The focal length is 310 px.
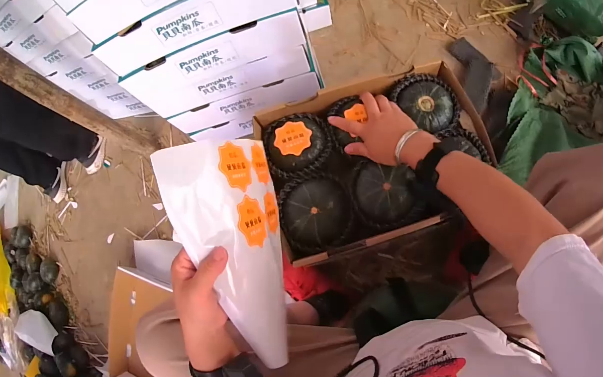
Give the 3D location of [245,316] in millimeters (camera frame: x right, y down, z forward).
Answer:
(-63, 135, 305)

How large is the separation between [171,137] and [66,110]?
38.5 centimetres

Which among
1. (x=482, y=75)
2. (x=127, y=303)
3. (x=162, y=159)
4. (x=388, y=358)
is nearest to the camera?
(x=162, y=159)

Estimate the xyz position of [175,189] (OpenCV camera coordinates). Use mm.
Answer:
(-126, 2, 289)

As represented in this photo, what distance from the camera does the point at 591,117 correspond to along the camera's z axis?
56.7 centimetres

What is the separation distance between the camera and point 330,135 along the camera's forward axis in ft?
1.647

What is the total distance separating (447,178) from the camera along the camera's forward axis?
0.340 metres

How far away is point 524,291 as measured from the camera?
223mm

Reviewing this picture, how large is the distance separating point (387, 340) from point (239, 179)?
0.923 feet

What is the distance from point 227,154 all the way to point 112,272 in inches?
30.70

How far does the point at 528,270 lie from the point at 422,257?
0.424m

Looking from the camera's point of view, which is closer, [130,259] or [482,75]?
[482,75]

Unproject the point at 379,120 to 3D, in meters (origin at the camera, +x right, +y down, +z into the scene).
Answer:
(0.118, -0.103, 0.453)

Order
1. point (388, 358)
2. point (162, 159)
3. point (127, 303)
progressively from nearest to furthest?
point (162, 159) → point (388, 358) → point (127, 303)

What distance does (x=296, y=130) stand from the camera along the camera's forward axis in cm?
49.9

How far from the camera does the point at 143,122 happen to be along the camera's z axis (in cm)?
89.8

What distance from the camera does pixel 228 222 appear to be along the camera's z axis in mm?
316

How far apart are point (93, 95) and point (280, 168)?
26.66 inches

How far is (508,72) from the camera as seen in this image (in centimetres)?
70.8

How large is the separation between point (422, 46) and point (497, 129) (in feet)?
1.063

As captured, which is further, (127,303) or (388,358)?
(127,303)

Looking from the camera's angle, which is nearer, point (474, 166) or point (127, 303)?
point (474, 166)

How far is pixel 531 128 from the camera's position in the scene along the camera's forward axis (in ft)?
1.969
